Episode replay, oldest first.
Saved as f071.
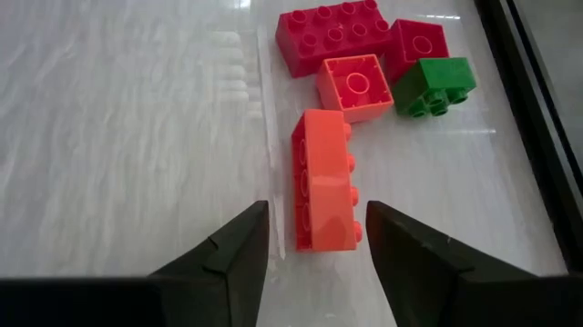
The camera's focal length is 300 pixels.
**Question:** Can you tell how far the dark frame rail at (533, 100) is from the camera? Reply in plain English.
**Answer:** Estimated at 21 cm.

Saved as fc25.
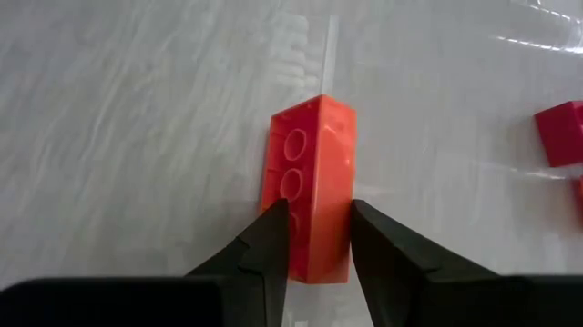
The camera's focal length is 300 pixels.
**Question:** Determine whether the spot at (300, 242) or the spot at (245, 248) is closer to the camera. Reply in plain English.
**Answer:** It looks like the spot at (245, 248) is nearer.

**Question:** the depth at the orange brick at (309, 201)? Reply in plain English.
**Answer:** It's 10 cm away.

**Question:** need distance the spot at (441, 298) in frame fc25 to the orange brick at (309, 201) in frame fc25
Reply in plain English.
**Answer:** The distance is about 5 cm.

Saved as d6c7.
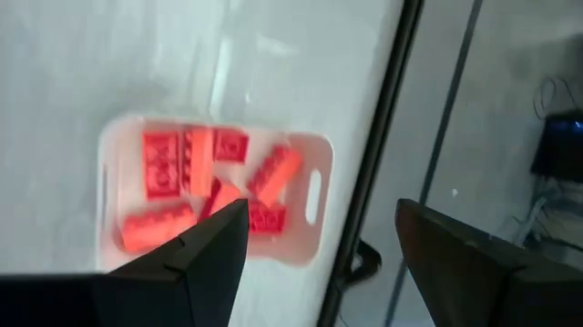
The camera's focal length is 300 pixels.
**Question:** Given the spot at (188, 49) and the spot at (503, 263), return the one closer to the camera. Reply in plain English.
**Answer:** Looks like the spot at (503, 263).

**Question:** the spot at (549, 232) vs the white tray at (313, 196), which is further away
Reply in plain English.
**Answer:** The spot at (549, 232), it's more distant.

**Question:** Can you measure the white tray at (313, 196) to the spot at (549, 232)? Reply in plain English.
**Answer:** Looks like 307 cm.

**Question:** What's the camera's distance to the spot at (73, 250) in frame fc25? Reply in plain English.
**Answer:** 11 cm from the camera.

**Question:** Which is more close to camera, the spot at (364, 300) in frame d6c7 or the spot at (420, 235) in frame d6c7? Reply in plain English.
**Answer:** Closer: the spot at (420, 235) in frame d6c7

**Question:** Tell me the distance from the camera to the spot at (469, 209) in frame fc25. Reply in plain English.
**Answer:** Looks like 15 cm.

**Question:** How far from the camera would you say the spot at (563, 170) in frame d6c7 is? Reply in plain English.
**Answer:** Around 231 cm.

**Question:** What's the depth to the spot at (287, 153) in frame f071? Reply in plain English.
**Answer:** Its depth is about 17 cm.

